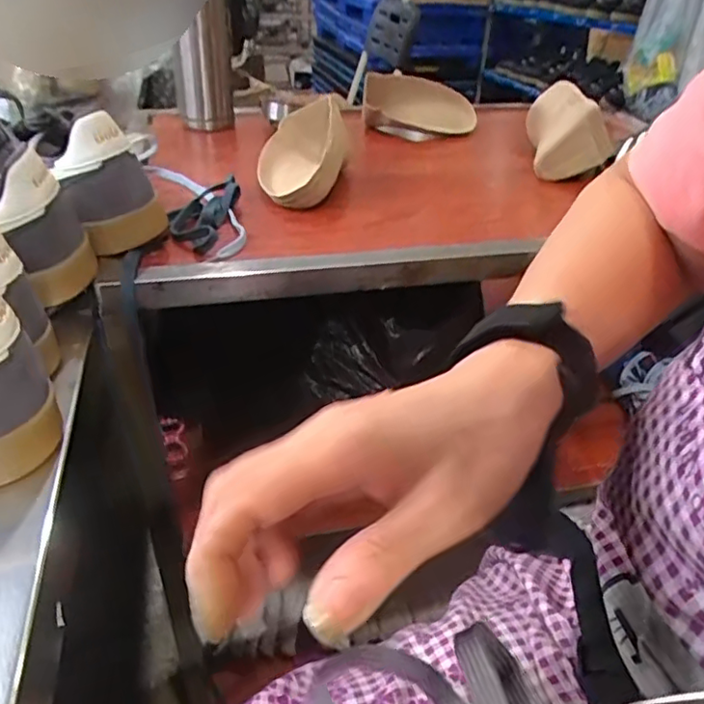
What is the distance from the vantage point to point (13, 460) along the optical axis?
0.312 m

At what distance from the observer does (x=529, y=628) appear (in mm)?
331

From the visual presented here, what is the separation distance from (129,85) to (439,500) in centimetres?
133.9

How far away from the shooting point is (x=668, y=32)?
1.347 meters

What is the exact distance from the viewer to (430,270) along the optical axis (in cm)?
51.5

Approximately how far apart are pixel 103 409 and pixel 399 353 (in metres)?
0.303

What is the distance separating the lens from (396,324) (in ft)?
2.080

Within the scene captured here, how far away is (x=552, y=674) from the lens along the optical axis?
11.81 inches

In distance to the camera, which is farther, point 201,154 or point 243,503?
point 201,154

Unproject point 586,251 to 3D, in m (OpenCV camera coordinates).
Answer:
(0.125, -0.054, 0.317)

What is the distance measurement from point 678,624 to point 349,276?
0.340 meters

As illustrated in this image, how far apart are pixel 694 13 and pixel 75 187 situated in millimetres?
1426

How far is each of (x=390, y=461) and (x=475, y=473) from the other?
0.090 ft

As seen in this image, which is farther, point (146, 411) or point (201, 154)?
point (201, 154)

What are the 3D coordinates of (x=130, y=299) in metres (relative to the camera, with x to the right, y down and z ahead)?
(-0.169, -0.040, 0.454)

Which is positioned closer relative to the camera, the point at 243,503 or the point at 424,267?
the point at 243,503

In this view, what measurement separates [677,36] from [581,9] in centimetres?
51.0

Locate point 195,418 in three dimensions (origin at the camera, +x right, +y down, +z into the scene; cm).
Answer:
(-20.3, 8.6, 77.5)

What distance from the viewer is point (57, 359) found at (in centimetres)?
40.6

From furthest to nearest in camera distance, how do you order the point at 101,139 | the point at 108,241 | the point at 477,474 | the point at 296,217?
the point at 296,217
the point at 108,241
the point at 101,139
the point at 477,474

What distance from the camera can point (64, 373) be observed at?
0.414m

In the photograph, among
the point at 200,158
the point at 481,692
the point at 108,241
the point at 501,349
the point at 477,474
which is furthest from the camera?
the point at 200,158

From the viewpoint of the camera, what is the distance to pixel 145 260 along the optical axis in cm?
48.0
